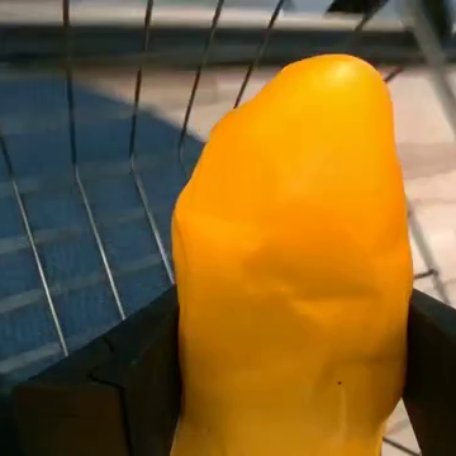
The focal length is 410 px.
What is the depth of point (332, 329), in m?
0.078
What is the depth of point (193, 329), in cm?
8.3
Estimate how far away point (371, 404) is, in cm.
8.3
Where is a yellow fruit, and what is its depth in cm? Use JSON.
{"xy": [293, 259], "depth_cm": 7.6}
